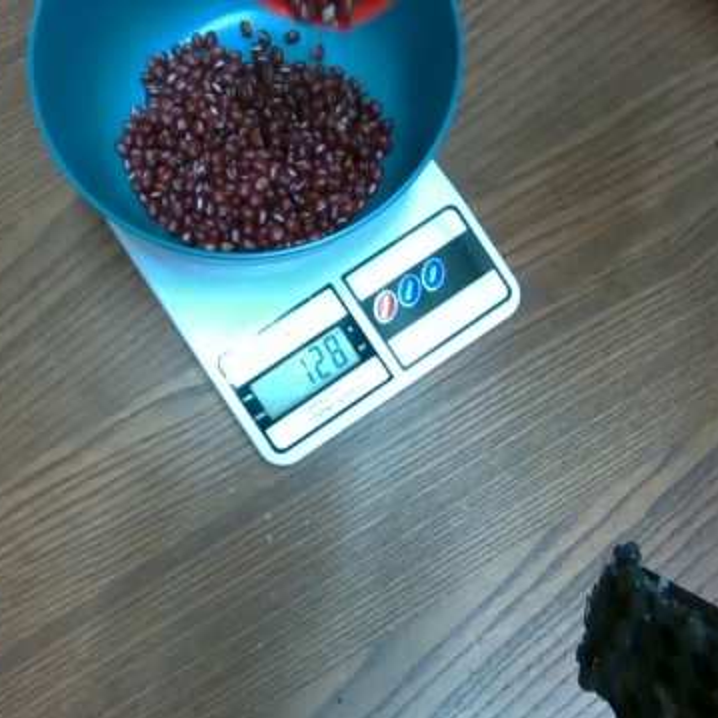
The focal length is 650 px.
(1) Calculate the gripper-frame translation, excluding approach, that aligns the gripper with the blue bowl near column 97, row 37. A rough figure will do.
Solution: Left: 9 centimeters / up: 8 centimeters.
(2) After going 60 centimeters forward, am I still short of the blue bowl? Write 1 for yes and 0 for no.
Solution: 0
(3) The distance from the gripper fingertips to the white scale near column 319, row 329 is what? A rough figure will do.
Solution: About 23 centimeters.
